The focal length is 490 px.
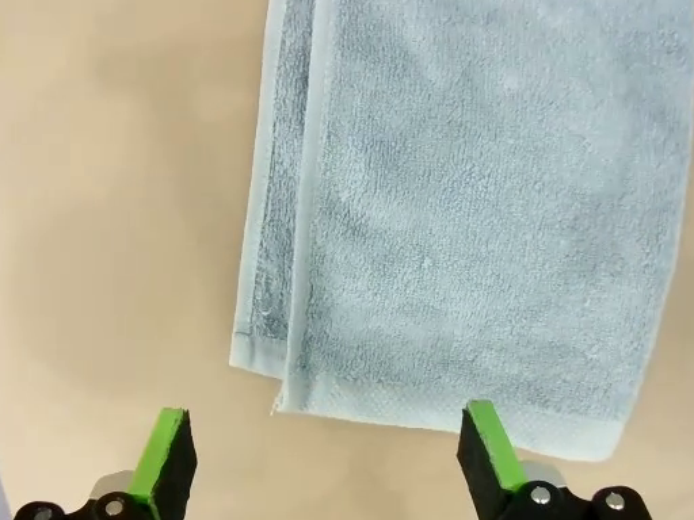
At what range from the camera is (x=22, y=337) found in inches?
8.96

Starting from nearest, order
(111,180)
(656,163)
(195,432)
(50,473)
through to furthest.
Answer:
(656,163)
(111,180)
(195,432)
(50,473)

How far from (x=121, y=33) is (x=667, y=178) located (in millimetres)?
239

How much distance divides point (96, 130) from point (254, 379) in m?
0.134

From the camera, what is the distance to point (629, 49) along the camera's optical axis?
16.1 cm

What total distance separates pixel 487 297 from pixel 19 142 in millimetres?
231

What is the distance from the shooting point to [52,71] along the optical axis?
0.192 metres

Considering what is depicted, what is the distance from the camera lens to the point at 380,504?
0.720 feet

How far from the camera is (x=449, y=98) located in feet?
0.576

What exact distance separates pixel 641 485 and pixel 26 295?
1.102 ft

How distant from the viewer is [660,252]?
177mm

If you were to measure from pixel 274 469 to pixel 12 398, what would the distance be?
0.555 ft

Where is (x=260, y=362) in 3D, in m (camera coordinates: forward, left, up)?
(0.210, 0.038, -0.045)

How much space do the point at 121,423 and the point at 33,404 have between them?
0.066 m

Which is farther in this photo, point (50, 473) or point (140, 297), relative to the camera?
point (50, 473)

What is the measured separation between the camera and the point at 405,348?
0.199 metres

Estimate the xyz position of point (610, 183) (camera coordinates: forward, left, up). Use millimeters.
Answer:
(174, -104, 31)

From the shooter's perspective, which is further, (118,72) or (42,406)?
(42,406)

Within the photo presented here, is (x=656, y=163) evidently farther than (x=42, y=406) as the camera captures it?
No

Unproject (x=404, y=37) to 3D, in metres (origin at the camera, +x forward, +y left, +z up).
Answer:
(0.172, -0.022, 0.084)

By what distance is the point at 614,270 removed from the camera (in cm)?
18.1

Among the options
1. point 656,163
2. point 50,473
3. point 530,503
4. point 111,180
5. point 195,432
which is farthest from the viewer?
point 50,473

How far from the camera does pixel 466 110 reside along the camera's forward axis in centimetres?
17.6
